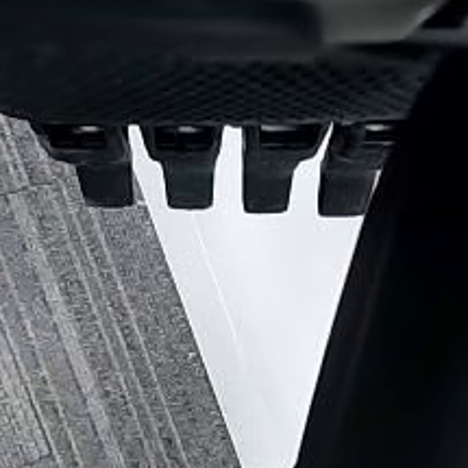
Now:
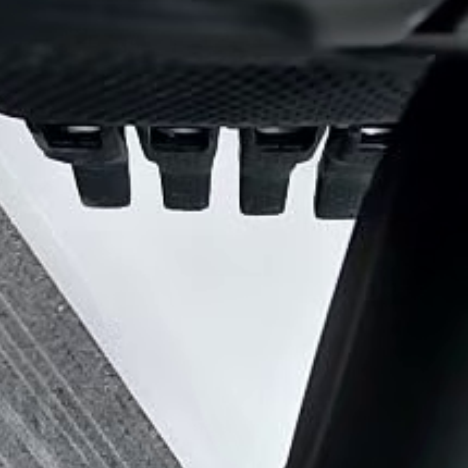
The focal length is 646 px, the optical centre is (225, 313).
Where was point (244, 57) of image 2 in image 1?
on the gripper
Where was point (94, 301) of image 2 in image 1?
[236, 352]
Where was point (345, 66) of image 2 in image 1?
on the gripper
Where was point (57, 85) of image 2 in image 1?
on the gripper
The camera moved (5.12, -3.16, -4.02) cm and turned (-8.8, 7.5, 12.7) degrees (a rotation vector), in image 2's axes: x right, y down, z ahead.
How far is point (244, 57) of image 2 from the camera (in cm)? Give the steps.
Match in image 1: it moves with the camera, so can't triangulate
Estimated depth ≈ 6.1 cm
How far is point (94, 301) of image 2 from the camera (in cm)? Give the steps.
Match in image 1: (236, 352)
Lens distortion: small
With the camera's turn undone = (236, 352) rotated by (8.8, -7.5, -12.7) degrees = (149, 259)
Disparity in x = 149 − 94 = 55 px
Pixels from centre = 149 − 225 = -76 px
Depth = (focal length × move right − pixels from centre × move ahead) / disparity = (646 × 5.12 − (-76) × (-4.02)) / 55 = (3307.52 − 305.52) / 55 = 3002 / 55 = 54.6 cm
